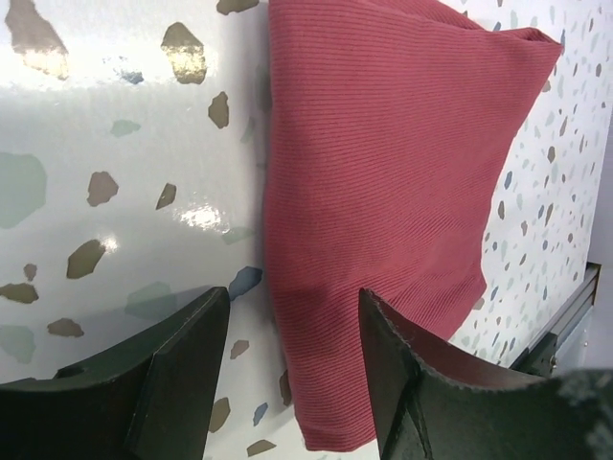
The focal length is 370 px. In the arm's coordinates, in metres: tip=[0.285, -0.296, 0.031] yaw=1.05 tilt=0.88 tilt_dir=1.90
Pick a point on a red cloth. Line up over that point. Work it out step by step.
Red cloth: at (403, 101)
Where the gripper would land: (282, 289)
Error right in the image ≈ 0.055 m
Error up in the image ≈ 0.077 m
Image right, in the arm's axes = (cos(yaw), sin(yaw)) = (cos(1.05), sin(1.05)) = (0.498, 0.867)
Image up, in the arm's axes = (-sin(yaw), cos(yaw)) = (-0.867, 0.498)
Move = error right × image right + error up × image up = 0.055 × (0.498, 0.867) + 0.077 × (-0.867, 0.498) = (-0.039, 0.086) m
New position = tip + move = (0.285, -0.296) + (-0.039, 0.086) = (0.246, -0.210) m
Length of the move = √((-0.039)² + 0.086²) = 0.094 m
Lined up already (within 0.02 m)? 0.094 ≥ 0.02, so no
